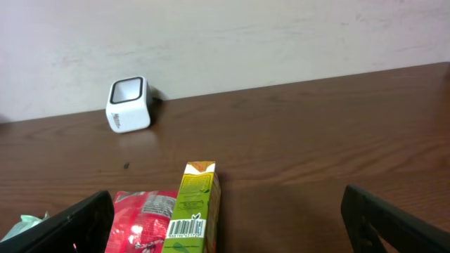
The barcode @ (x=185, y=228) — how wide is it in reality, in inches? Digits only.
0.6

The length of the barcode @ (x=185, y=228) is what, in inches? Digits only.
1.4

From the camera, how far is the barcode @ (x=185, y=228), in inches? Digits only.
8.5

